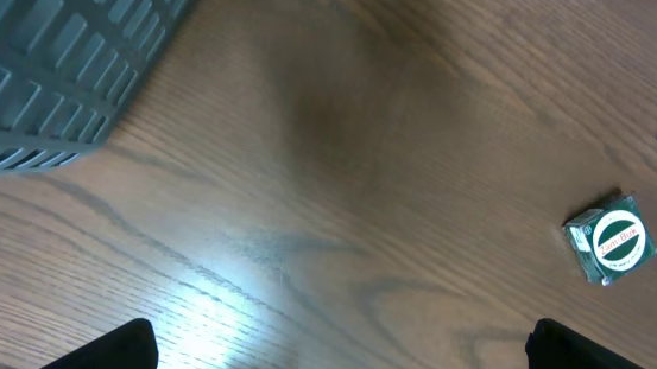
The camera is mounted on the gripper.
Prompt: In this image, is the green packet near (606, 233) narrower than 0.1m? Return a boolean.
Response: True

